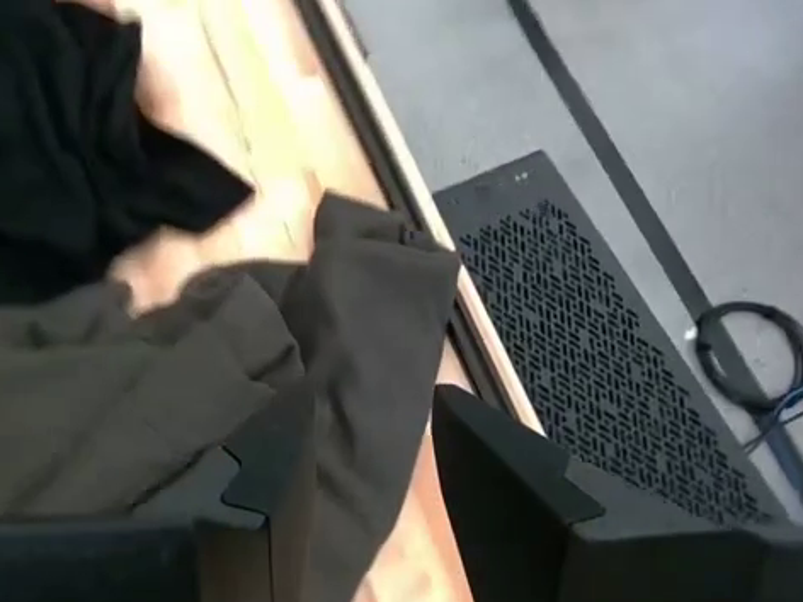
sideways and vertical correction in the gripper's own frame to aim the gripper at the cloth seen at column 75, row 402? 15.2 centimeters to the left, 10.3 centimeters down
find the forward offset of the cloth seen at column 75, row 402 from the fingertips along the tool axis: 17.7 centimeters
